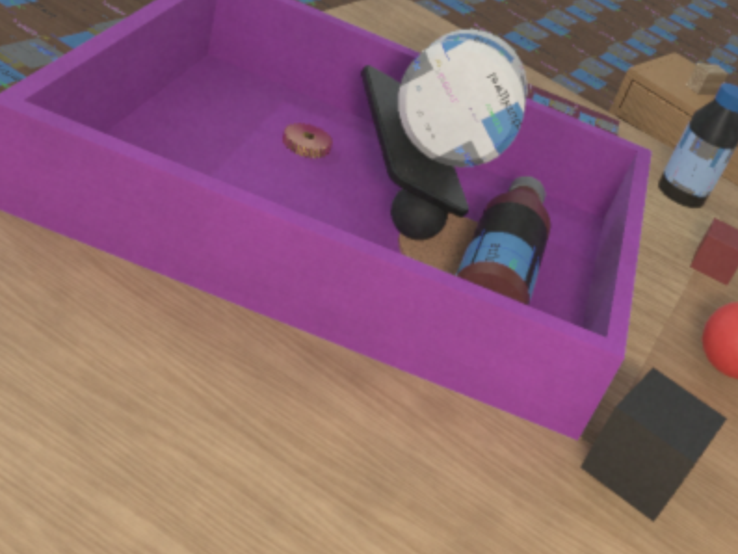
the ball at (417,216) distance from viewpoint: 68.8 cm.
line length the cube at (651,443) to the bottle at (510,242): 17.7 cm.
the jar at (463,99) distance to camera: 65.7 cm.
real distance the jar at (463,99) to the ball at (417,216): 9.0 cm.
